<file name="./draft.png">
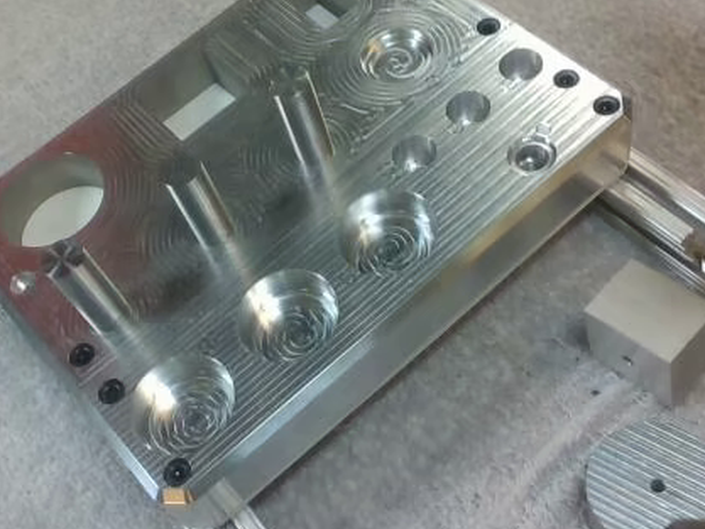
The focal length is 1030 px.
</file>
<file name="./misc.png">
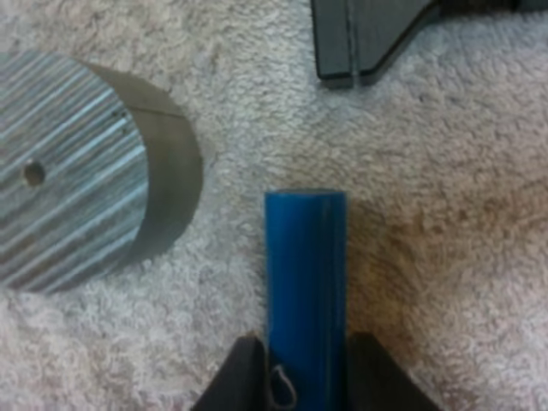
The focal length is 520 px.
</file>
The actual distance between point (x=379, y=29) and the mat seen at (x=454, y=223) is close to 45 millimetres.
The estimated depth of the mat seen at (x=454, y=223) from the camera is 118 millimetres.
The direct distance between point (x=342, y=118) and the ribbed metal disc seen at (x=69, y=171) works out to 60 millimetres.
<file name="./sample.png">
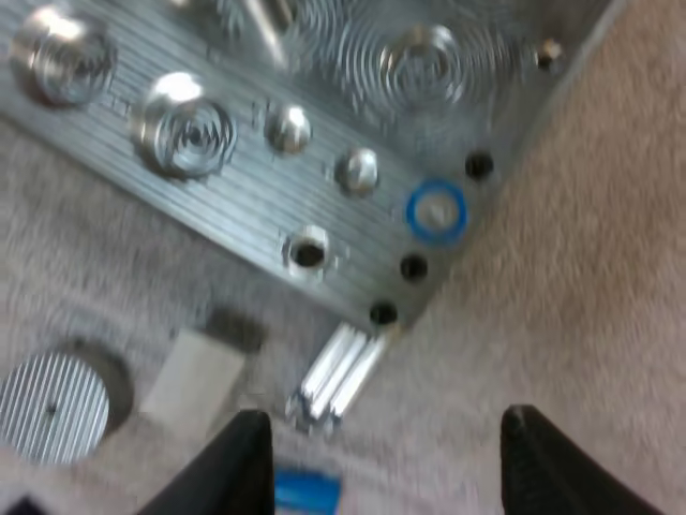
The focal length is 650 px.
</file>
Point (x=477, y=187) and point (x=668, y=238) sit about 113 millimetres from each other.
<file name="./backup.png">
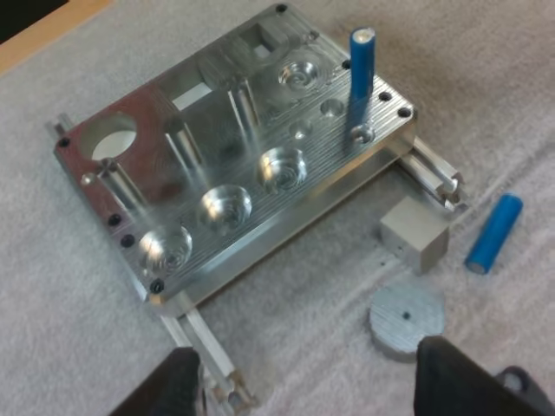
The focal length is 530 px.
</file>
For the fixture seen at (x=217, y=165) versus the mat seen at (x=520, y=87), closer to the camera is the fixture.
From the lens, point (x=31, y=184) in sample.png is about 307 millimetres away.
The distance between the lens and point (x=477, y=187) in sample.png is 244 millimetres.
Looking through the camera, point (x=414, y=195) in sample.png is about 245 millimetres away.
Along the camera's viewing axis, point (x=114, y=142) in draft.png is 460 millimetres out.
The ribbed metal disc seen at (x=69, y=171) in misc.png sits 103 millimetres from the camera.
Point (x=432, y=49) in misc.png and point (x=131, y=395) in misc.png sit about 112 millimetres from each other.
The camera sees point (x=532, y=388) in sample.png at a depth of 306 millimetres.
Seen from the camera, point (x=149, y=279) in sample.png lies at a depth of 308 millimetres.
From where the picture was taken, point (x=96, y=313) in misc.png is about 136 millimetres away.
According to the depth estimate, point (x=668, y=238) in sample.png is 300 millimetres from the camera.
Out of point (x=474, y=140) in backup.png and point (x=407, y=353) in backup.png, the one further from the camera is point (x=474, y=140) in backup.png.
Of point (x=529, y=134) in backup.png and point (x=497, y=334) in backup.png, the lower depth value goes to point (x=497, y=334) in backup.png.
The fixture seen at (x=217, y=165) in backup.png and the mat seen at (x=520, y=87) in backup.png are 279 millimetres apart.
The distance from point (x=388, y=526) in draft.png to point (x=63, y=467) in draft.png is 146 millimetres.
